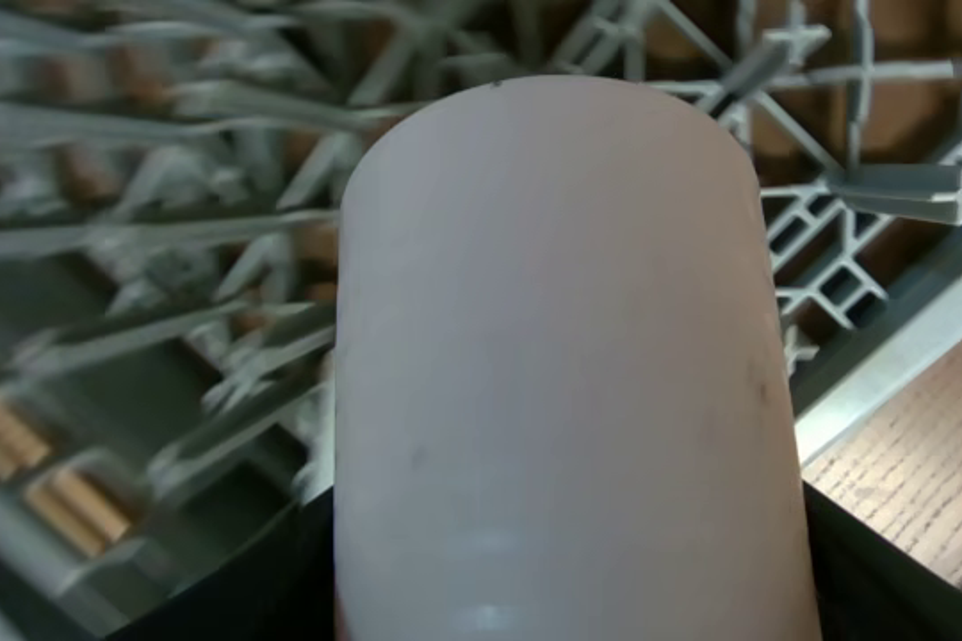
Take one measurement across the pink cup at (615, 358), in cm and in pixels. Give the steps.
Physical size ≈ 6.3 cm
Opposite edges: (337, 358), (782, 358)
Size in the image = 782 - 337 = 445 px
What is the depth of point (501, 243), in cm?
6.9
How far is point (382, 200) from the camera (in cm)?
7.9
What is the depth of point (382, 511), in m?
0.07
